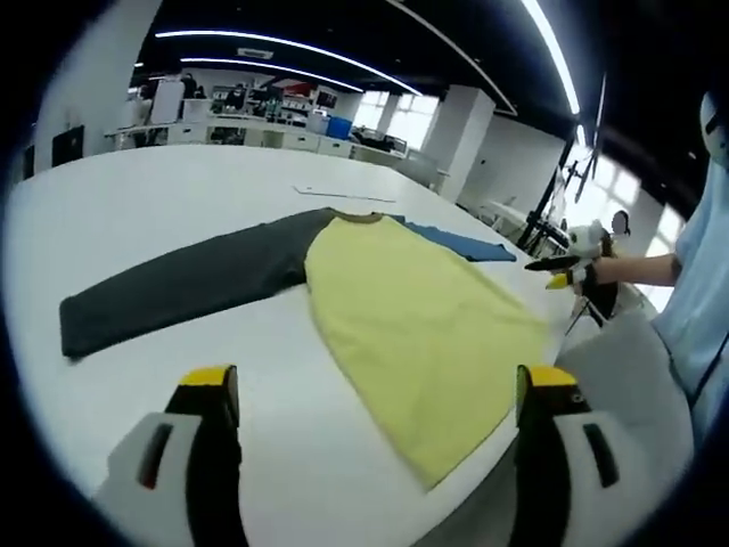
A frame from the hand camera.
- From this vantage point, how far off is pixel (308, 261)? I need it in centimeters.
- approx. 28.6 cm
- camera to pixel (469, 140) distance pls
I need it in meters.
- approx. 3.780 m
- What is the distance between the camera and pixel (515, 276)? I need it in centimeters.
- approx. 51.6 cm
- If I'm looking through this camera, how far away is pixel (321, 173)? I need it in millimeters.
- approx. 699 mm
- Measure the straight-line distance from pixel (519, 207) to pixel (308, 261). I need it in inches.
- approx. 194.6 in
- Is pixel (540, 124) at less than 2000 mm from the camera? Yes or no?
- no
